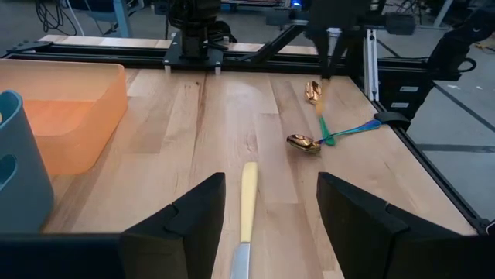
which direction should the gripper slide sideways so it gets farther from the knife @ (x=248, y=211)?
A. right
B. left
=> A
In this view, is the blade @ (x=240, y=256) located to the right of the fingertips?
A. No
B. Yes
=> A
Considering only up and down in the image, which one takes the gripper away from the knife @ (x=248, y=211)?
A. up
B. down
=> A
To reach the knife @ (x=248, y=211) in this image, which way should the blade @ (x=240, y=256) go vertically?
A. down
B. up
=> B
